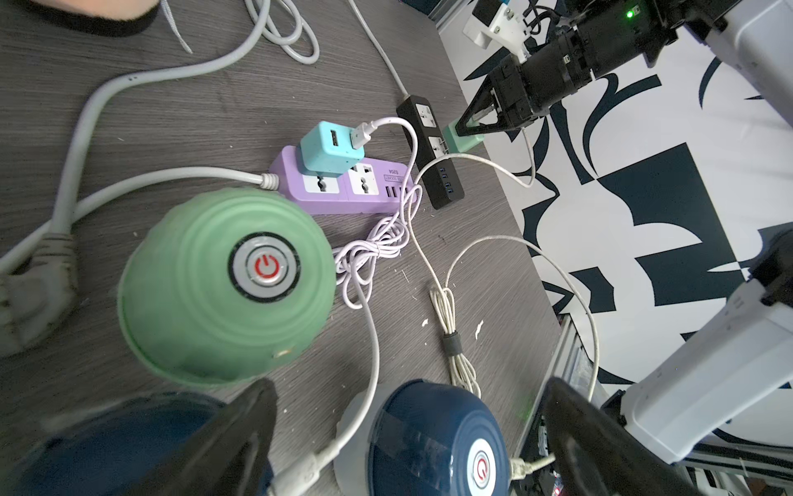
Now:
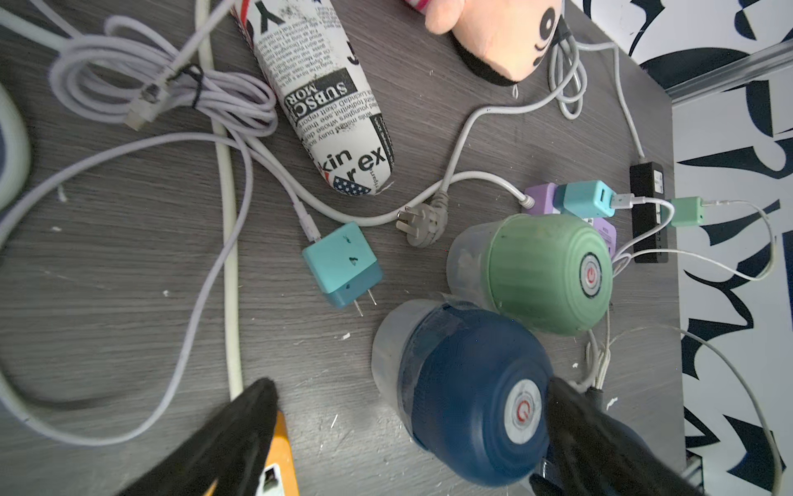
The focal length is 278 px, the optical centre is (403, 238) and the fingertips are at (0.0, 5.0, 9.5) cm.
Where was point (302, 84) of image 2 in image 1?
out of view
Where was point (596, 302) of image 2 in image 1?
[294, 301]
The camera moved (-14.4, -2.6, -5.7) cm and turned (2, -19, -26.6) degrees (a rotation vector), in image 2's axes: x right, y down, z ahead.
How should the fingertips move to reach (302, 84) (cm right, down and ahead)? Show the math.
In image 1: out of view, so can't triangulate
Estimated depth ≈ 16.8 cm
Right of the camera ≈ -6.1 cm
Down from the camera ≈ -8.7 cm
From the fingertips = (right, down, depth) - fingertips = (-6.1, -8.7, 16.8) - (0.0, 5.0, 9.5) = (-6.1, -13.7, 7.3) cm
Would closing now pinch that exact spot? no
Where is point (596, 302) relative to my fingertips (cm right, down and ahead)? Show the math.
In image 1: (294, 301)
Lens distortion: small
Without the rotation = (294, 301) rotated by (-2, 19, 26.6) degrees = (371, 274)
Disparity in x = 371 - 596 = -225 px
Pixels from centre = 371 - 403 = -32 px
Depth = (focal length × move right - pixels from centre × move ahead) / disparity = (278 × (-14.4) - (-32) × (-5.7)) / (-225) = (-4003.2 - 182.4) / (-225) = -4185.6 / (-225) = 18.6 cm
Right of the camera ≈ 12.9 cm
Down from the camera ≈ 4.0 cm
From the fingertips = (right, down, depth) - fingertips = (12.9, 4.0, 18.6) - (0.0, 5.0, 9.5) = (12.9, -1.0, 9.1) cm
Would closing now pinch that exact spot? no
